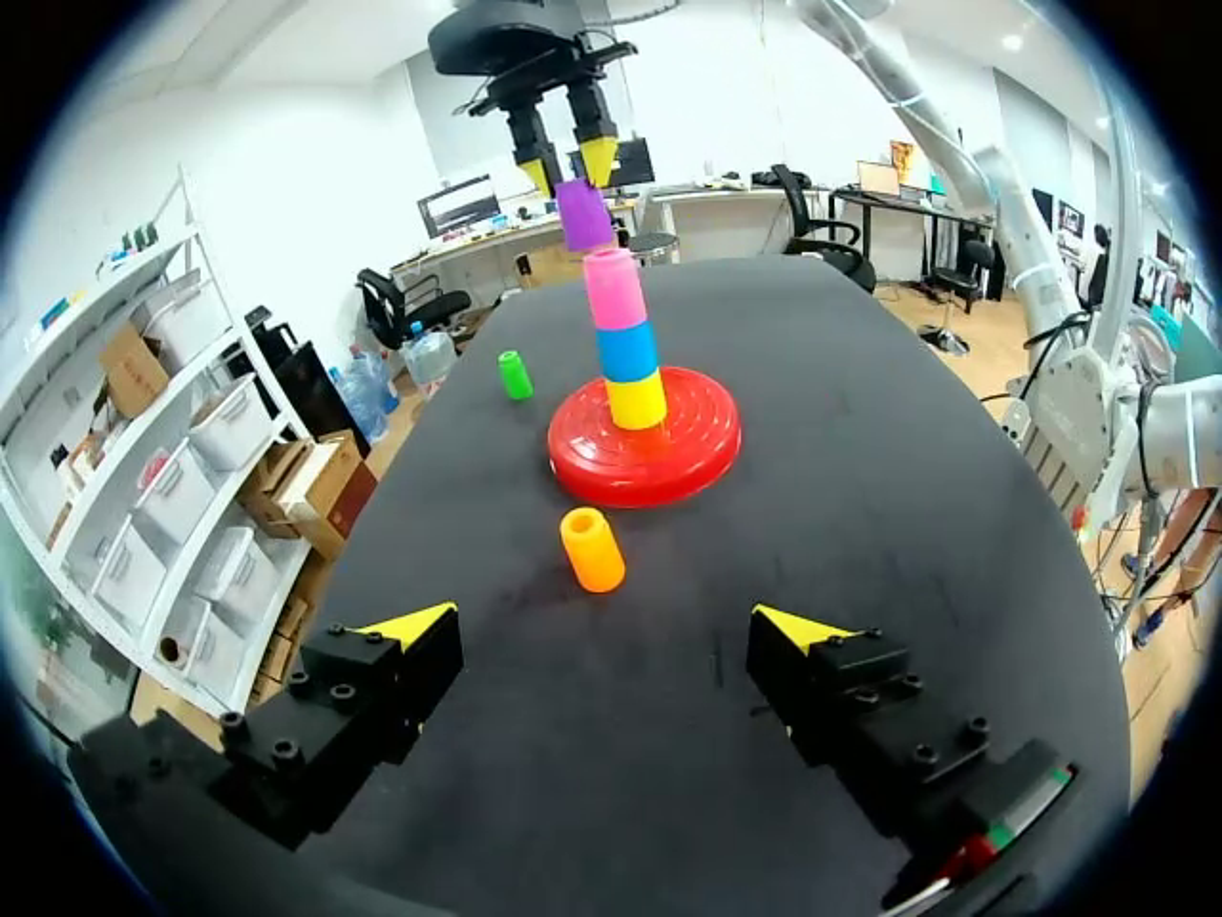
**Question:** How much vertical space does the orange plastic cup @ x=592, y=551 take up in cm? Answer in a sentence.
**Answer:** As it sits, the orange plastic cup @ x=592, y=551 is 5.5 centimetres tall.

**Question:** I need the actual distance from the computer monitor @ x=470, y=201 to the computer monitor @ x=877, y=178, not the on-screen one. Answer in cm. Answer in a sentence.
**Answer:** The vector from the computer monitor @ x=470, y=201 to the computer monitor @ x=877, y=178 has a length of 286.3 centimetres.

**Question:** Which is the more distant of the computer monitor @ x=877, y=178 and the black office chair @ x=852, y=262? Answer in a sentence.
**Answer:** Comparing how far the computer monitor @ x=877, y=178 and the black office chair @ x=852, y=262 are from the camera, the farther is the computer monitor.

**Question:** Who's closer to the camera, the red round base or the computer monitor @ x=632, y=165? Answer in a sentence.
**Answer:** Weighing the red round base against the computer monitor @ x=632, y=165 for camera distance, the nearer is the red round base.

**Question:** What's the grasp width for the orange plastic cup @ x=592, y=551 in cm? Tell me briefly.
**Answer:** The orange plastic cup @ x=592, y=551 is roughly 2.9 centimetres across.

